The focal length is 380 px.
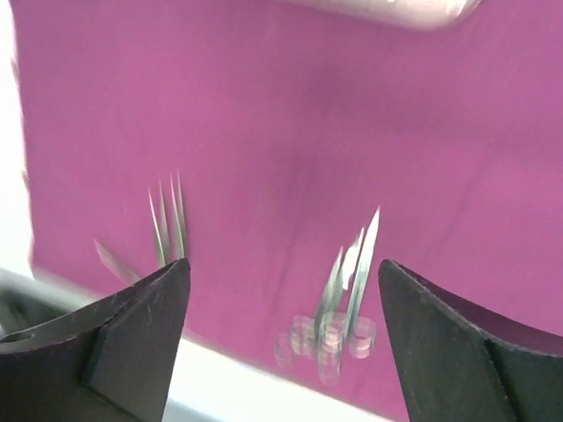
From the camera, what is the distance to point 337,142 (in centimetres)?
29.6

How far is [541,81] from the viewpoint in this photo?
0.243m

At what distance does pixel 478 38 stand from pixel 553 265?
17.7cm

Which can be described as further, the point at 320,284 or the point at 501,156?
the point at 320,284

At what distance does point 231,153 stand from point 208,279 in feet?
0.444

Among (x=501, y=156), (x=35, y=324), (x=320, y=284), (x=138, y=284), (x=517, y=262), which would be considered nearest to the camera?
(x=138, y=284)

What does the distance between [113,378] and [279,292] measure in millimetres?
286

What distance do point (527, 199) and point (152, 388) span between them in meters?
0.278

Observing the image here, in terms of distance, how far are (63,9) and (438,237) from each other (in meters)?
0.369

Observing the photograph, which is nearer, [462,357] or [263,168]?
[462,357]

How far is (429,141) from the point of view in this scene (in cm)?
27.6

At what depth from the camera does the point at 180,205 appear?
36.1 centimetres

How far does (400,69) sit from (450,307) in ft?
0.712

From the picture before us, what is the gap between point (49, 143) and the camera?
0.382 metres

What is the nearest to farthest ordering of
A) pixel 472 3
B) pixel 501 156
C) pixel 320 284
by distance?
pixel 472 3
pixel 501 156
pixel 320 284

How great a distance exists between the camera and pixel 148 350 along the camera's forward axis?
4.02 inches

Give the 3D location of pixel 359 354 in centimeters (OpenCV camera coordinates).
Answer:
(7.6, 14.0, 36.0)

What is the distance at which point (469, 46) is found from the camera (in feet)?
0.813

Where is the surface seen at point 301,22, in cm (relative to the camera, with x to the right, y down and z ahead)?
(1.4, -13.6, 27.3)

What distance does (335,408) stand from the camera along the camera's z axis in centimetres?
39.4

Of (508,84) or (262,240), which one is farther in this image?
(262,240)

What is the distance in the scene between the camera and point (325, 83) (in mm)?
283

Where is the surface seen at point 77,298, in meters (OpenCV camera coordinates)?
(-0.247, 0.106, 0.452)
